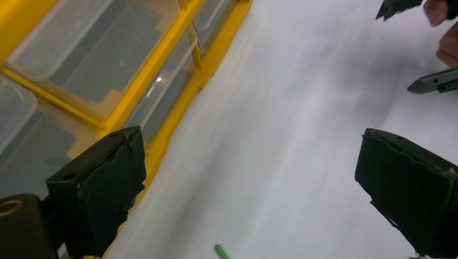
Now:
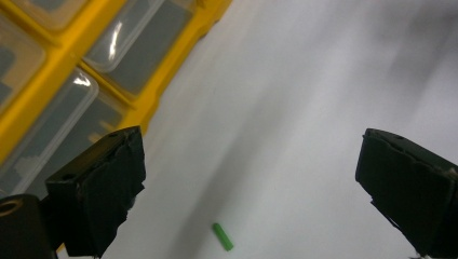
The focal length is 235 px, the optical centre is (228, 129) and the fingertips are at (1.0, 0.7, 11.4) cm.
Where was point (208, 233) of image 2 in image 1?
[211, 254]
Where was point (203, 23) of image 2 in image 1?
[201, 80]
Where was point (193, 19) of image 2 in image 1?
[193, 78]
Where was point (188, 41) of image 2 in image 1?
[189, 96]
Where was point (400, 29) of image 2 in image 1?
[361, 75]
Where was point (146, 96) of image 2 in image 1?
[158, 143]
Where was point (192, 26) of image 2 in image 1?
[193, 83]
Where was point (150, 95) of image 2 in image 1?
[161, 142]
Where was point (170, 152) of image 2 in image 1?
[178, 186]
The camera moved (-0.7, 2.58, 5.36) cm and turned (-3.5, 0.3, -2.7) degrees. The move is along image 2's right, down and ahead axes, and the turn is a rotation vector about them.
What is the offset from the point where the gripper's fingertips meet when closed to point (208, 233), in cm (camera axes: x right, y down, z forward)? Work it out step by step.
Same point in image 1: (211, 254)
Lens distortion: small
With the camera's turn undone = (211, 254) rotated by (3.5, -0.3, 2.7) degrees = (205, 235)
Shift in x = 205 - 208 = -3 px, too small to triangulate
Depth by eye ≈ 20.7 cm
Right of the camera = (x - centre x) · depth / focal length = (208 - 228) · 20.7 / 235 = -1.8 cm
Down from the camera = (y - centre y) · depth / focal length = (233 - 129) · 20.7 / 235 = 9.2 cm
From the fingertips = (right, down, depth) - fingertips = (-1.8, 9.2, 20.7) - (1.0, 0.7, 11.4) = (-2.8, 8.5, 9.3) cm
Would closing now pinch that exact spot? no
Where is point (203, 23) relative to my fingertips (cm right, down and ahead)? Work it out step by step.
Same point in image 1: (201, 80)
Lens distortion: small
With the camera's turn undone = (201, 80) rotated by (3.5, -0.3, 2.7) degrees = (202, 64)
Shift in y = 64 - 23 = 41 px
Pixels from centre = 64 - 129 = -65 px
Depth = (focal length · move down - pixels from centre · move ahead) / shift = (235 · 2.58 - (-65) · 5.36) / 41 = (606.3 - (-348.4)) / 41 = 954.7 / 41 = 23.3 cm
Right of the camera = (x - centre x) · depth / focal length = (203 - 228) · 23.3 / 235 = -2.5 cm
Down from the camera = (y - centre y) · depth / focal length = (23 - 129) · 23.3 / 235 = -10.5 cm
From the fingertips = (right, down, depth) - fingertips = (-2.5, -10.5, 23.3) - (1.0, 0.7, 11.4) = (-3.5, -11.2, 11.9) cm
Would closing now pinch that exact spot? no
